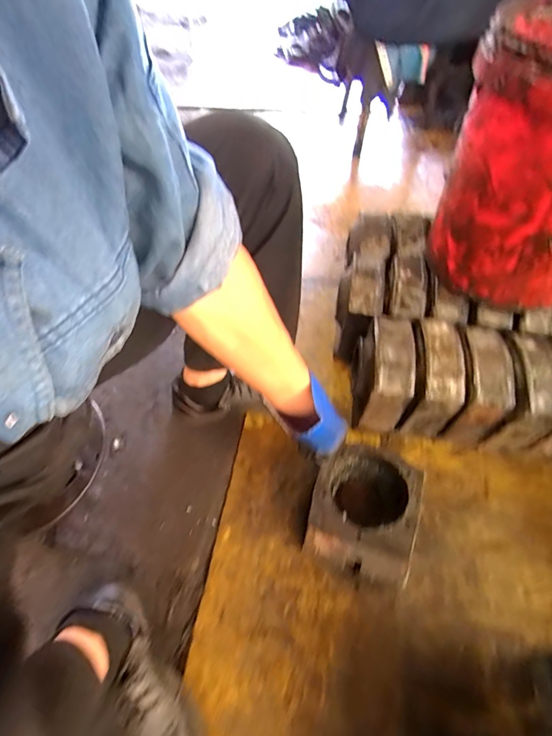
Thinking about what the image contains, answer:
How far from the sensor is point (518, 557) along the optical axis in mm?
604

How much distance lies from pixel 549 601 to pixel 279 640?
0.413 m

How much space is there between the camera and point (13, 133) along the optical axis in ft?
0.505

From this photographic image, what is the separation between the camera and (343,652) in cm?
53.8

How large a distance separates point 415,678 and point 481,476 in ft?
1.070

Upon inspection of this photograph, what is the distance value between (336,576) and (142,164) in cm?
60.1

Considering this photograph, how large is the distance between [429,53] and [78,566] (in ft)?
5.276

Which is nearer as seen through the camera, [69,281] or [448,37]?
[69,281]

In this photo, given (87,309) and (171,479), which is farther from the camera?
(171,479)

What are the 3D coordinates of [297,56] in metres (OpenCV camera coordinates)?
(0.104, -1.495, 1.793)

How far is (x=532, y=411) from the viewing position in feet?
1.860

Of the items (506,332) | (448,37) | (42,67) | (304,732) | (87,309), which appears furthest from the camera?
(448,37)

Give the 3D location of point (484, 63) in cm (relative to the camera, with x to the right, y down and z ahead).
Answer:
(27.1, -39.7, 48.5)

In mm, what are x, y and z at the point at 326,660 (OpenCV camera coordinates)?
(70, 410, 522)

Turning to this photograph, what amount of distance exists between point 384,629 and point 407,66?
1.496 metres

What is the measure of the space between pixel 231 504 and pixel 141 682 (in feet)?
0.841

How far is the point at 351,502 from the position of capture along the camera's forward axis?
2.100 feet

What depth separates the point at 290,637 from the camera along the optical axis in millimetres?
536

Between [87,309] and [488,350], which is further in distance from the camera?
[488,350]

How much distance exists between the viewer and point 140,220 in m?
0.259

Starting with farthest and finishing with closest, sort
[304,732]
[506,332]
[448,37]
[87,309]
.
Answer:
[448,37]
[506,332]
[304,732]
[87,309]

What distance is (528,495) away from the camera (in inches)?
25.55

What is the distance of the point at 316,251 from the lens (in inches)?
42.67
